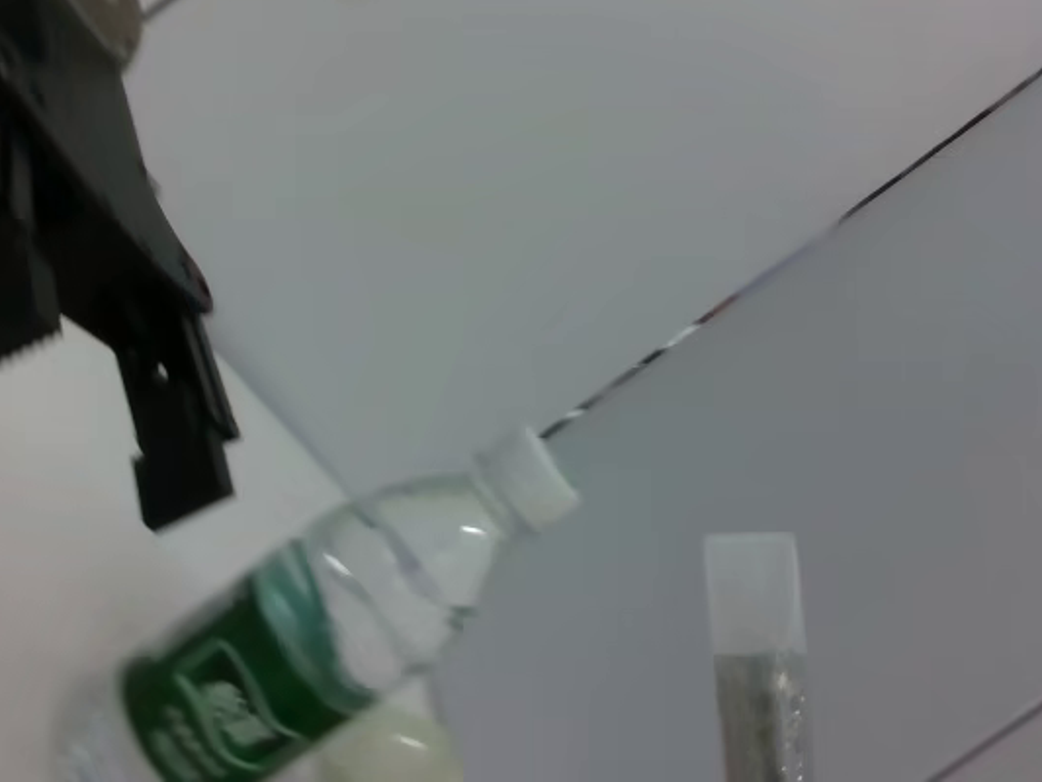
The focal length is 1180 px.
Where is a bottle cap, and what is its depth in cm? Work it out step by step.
Position in the image: (517, 464)
Edge pixels: (500, 439), (554, 520)
Apparent size = √((554 − 500)² + (520 − 439)²) = 97 px
Real size ≈ 3.0 cm
Depth = focal length × real size / apparent size = 1180 × 3.0 / 97 = 36.5 cm
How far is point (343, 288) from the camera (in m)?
0.816
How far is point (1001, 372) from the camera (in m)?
0.662
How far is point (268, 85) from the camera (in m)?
0.764
